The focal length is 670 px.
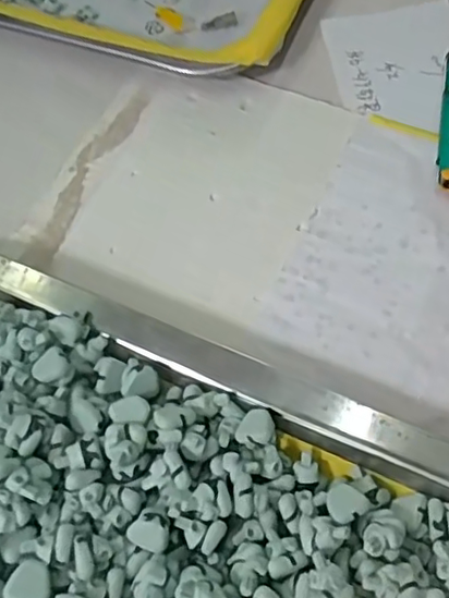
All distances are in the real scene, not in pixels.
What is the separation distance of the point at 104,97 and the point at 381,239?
0.143m

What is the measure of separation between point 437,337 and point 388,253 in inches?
1.50

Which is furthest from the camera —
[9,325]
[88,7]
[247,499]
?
[88,7]

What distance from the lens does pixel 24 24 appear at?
32.1 centimetres

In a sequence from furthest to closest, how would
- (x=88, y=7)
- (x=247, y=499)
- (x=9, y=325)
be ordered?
(x=88, y=7)
(x=9, y=325)
(x=247, y=499)

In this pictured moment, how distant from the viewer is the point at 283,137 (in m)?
0.287

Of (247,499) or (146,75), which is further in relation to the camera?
(146,75)

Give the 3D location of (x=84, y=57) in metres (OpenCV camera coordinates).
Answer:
(-0.065, -0.112, 0.311)

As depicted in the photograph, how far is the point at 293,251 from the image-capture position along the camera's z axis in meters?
0.258

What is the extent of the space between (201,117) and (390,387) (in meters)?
0.147

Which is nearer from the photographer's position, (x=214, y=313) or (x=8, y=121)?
(x=214, y=313)

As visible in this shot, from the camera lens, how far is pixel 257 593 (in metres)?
0.188

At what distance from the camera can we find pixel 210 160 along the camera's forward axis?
28.6 cm

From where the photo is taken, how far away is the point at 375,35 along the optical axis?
1.013ft

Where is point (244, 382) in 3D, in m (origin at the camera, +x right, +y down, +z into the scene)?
(0.007, 0.028, 0.222)

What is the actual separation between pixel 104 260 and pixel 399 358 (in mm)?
121

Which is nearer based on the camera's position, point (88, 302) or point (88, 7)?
point (88, 302)

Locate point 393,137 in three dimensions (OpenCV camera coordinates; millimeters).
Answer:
(73, -69, 279)

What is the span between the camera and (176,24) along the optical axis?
12.60 inches

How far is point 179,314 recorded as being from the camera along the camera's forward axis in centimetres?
25.3

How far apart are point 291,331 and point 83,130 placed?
0.135 meters

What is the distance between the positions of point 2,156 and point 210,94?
97 mm

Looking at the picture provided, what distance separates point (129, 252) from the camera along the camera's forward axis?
0.885 feet
